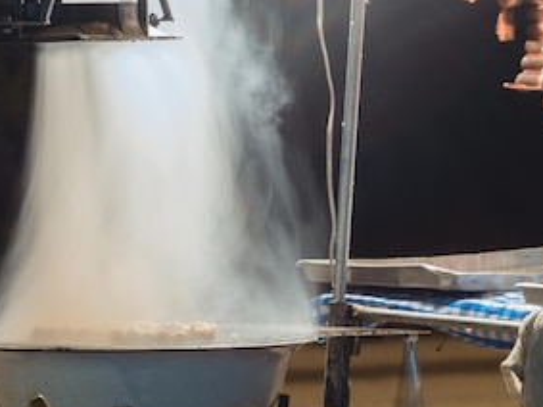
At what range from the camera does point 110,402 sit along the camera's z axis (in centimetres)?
730

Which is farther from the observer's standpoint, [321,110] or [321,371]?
[321,110]

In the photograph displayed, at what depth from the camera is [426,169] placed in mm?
29261

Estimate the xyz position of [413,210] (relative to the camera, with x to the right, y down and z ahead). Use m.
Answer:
(1.34, 0.06, 29.37)

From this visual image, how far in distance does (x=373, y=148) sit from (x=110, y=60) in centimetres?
2024

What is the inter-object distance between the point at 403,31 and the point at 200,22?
18481 millimetres

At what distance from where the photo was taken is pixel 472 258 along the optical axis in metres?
9.51

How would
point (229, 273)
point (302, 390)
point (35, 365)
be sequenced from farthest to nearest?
1. point (302, 390)
2. point (229, 273)
3. point (35, 365)

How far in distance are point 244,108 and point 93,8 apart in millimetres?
2263

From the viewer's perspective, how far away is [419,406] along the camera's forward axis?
8369 millimetres

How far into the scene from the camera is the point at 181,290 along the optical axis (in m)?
8.53

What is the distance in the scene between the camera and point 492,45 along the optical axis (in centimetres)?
2723

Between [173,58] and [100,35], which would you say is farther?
[173,58]

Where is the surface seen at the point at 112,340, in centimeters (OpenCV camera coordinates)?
(-39, 33, 761)

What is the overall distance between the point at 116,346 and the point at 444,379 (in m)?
13.3

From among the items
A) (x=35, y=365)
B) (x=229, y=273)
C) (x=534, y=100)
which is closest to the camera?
(x=35, y=365)

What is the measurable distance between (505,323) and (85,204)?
4.18ft

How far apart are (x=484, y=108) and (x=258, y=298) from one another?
20.2 metres

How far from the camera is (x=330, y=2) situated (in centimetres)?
2825

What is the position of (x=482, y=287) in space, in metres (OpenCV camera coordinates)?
(0.59, 0.23, 8.66)

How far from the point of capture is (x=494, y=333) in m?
7.89

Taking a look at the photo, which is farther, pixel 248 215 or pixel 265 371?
pixel 248 215

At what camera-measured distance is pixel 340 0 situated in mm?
28623
